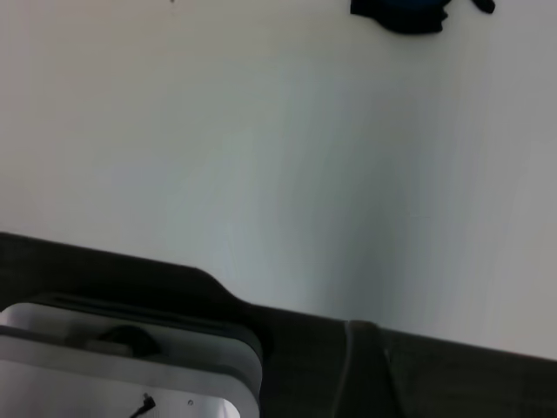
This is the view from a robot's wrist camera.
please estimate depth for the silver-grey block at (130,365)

It's about 30.9 in away.

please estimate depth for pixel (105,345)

It's about 32.1 in away.

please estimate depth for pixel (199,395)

It's about 30.8 in away.

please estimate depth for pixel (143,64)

It's about 19.3 in away.

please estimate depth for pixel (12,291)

It's about 47.1 in away.

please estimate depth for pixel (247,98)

It's about 19.4 in away.

